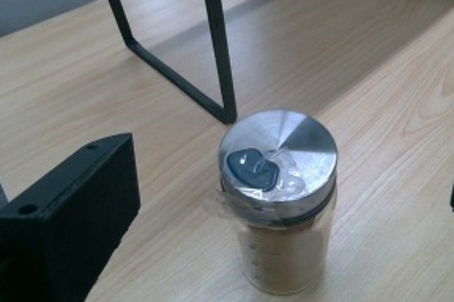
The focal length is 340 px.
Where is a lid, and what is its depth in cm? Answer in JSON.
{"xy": [290, 187], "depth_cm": 16.5}
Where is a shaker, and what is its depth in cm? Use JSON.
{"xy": [290, 151], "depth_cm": 17.9}
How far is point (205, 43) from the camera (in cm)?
48.4
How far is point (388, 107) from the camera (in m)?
0.36
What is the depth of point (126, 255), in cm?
27.5
